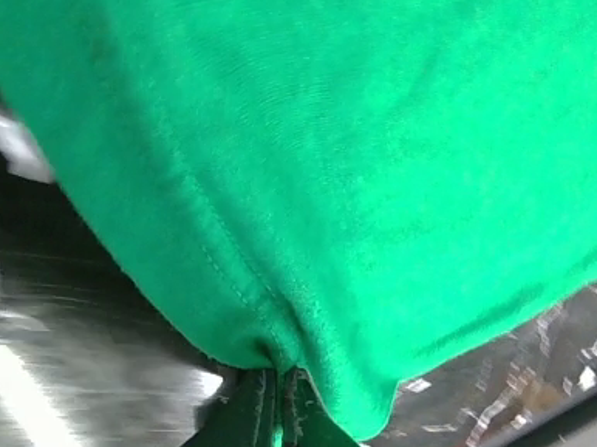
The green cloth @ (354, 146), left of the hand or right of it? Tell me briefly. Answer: I'm going with right.
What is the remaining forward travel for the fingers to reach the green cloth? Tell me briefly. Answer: The green cloth is 0.019 metres ahead.
